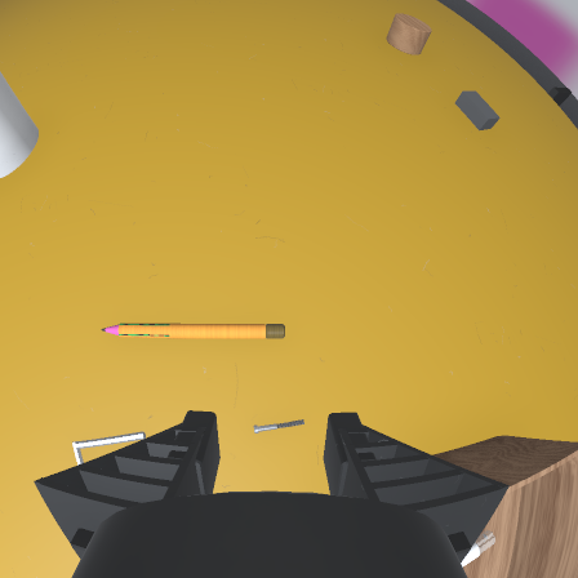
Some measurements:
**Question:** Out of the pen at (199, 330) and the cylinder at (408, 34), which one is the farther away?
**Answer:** the cylinder

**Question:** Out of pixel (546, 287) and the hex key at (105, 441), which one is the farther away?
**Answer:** pixel (546, 287)

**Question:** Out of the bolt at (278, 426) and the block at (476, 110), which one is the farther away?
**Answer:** the block

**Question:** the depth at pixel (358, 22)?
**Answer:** ~29.9 centimetres

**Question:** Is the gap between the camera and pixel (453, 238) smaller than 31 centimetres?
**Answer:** yes

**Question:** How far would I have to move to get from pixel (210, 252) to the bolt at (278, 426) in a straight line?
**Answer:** ~10.5 centimetres

